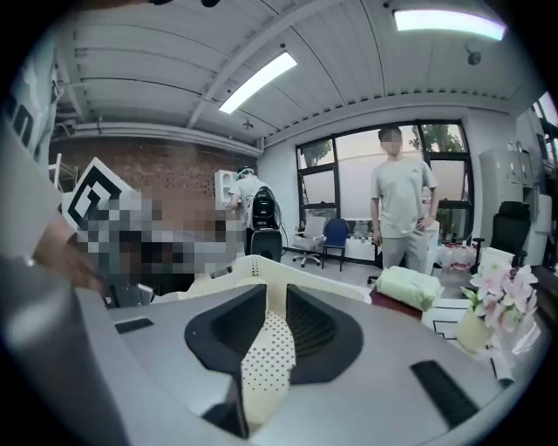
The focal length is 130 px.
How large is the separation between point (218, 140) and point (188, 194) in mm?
1213

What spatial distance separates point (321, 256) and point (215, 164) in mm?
2965

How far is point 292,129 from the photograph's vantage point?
8.333ft

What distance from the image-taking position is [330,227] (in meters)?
2.33

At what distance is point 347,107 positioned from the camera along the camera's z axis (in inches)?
69.28

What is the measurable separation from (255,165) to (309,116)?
184.6cm

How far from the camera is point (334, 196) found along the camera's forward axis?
103.49 inches

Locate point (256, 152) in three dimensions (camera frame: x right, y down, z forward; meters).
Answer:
(-0.567, -1.712, 3.025)

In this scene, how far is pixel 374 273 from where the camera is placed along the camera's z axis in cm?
169.0

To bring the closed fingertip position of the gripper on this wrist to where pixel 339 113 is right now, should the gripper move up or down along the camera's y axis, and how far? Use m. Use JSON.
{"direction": "up", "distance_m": 2.002}

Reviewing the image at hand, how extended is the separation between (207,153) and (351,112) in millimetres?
2910

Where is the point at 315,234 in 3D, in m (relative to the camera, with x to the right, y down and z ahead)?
(0.667, 0.258, 2.422)

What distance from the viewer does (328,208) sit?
276.6cm

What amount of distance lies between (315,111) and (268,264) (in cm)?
283.3

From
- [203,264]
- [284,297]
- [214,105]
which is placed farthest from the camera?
[214,105]

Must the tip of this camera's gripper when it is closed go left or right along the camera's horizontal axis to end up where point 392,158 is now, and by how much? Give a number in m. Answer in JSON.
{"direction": "right", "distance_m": 0.932}

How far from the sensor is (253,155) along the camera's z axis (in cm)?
327.5

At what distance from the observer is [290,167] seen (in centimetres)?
287.2

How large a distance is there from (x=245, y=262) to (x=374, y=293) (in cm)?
40.0

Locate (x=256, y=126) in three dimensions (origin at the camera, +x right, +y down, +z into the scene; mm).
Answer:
(-499, -2062, 2501)

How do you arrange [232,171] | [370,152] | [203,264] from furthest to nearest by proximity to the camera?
[232,171]
[370,152]
[203,264]

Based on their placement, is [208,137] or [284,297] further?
[208,137]

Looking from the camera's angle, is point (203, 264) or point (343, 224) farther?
point (343, 224)

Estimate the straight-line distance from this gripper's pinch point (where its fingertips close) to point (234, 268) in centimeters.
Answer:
31.3

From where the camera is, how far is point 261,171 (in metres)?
3.43

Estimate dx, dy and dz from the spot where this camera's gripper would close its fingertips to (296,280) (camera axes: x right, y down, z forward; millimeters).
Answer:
(48, 98, 208)

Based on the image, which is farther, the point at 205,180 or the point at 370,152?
the point at 205,180
